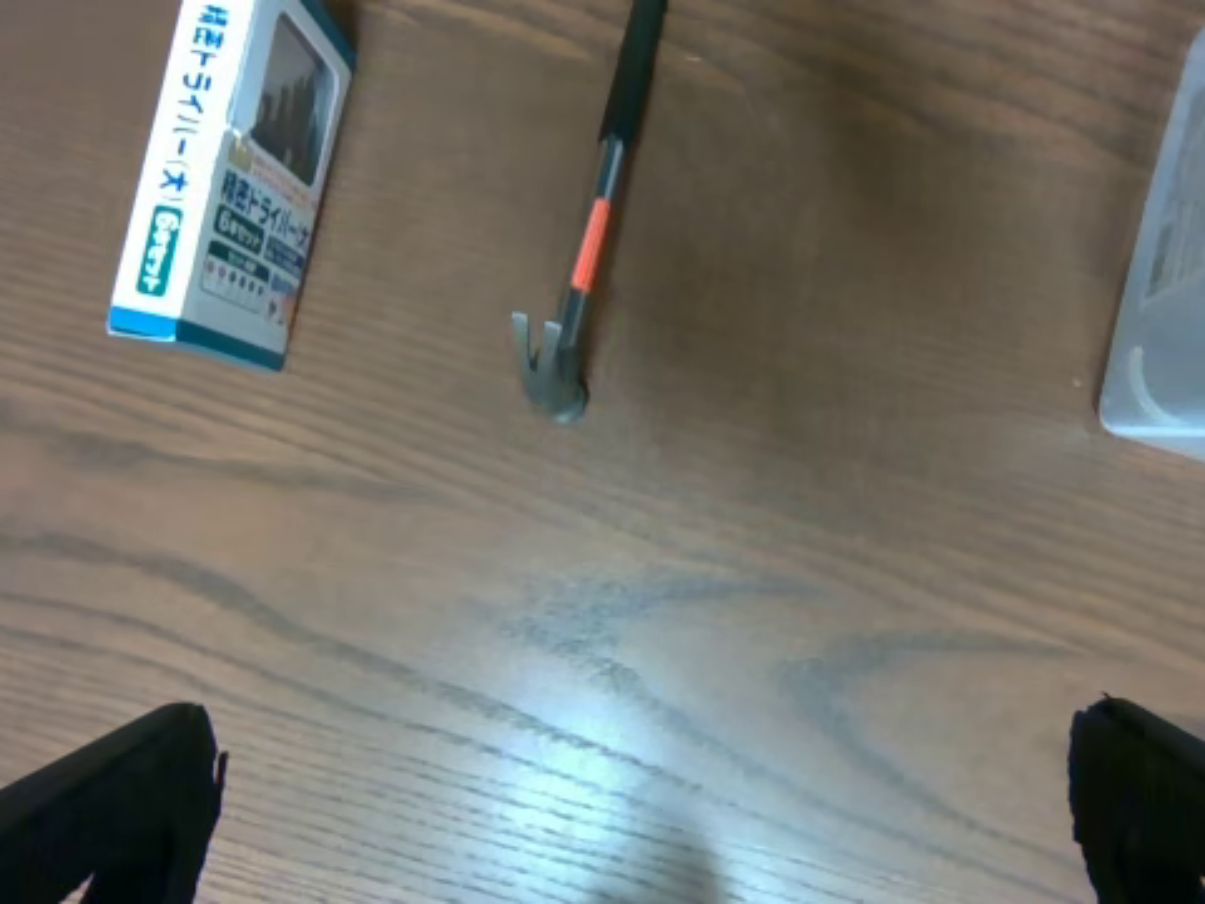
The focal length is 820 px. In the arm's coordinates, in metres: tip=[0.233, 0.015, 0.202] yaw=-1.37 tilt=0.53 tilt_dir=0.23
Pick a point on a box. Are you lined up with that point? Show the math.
Box: pixel (264, 59)
Where the gripper would land: (675, 586)
Gap right in the image: about -0.133 m
Gap up in the image: about 0.173 m
Image right, in the arm's axes = (cos(yaw), sin(yaw)) = (cos(-1.37), sin(-1.37)) = (0.199, -0.980)
Image up, in the arm's axes = (-sin(yaw), cos(yaw)) = (0.980, 0.199)
Move = gap right * image right + gap up * image up = -0.133 * (0.199, -0.980) + 0.173 * (0.980, 0.199) = (0.143, 0.165) m
Goal = tip + move = (0.233, 0.015) + (0.143, 0.165) = (0.376, 0.180) m
Distance to move = sqrt(0.143^2 + 0.165^2) = 0.218 m
Lined up (within 0.02 m)? 0.218 >= 0.02, so no
